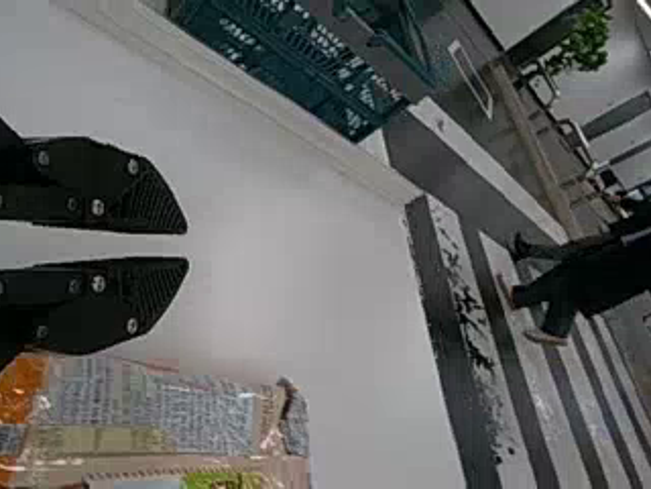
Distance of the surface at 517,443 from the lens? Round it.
2.3 meters.
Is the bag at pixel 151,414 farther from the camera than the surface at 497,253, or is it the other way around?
The surface at 497,253.
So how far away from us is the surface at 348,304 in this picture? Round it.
0.5 meters.
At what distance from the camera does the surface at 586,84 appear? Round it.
8.9 meters.
